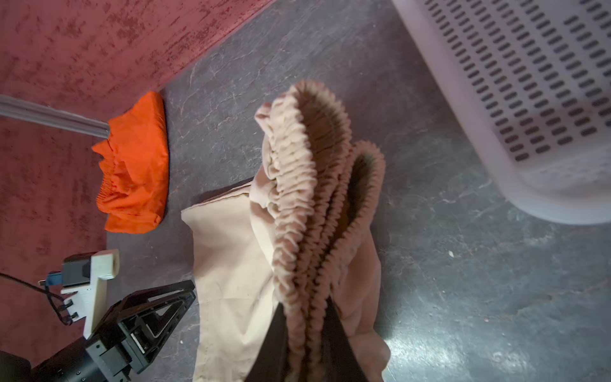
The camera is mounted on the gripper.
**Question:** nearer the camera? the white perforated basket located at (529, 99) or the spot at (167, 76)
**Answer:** the white perforated basket located at (529, 99)

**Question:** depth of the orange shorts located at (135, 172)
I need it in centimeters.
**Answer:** 54.8 centimeters

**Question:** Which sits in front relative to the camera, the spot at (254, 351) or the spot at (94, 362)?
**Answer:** the spot at (94, 362)

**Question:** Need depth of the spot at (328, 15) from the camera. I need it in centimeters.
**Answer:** 33.6 centimeters

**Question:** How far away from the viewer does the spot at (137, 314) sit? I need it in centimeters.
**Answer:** 25.4 centimeters

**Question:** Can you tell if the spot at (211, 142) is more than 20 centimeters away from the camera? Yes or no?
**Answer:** yes

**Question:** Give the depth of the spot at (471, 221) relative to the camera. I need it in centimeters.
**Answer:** 23.1 centimeters

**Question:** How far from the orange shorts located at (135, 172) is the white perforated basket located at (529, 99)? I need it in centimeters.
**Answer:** 73.1 centimeters

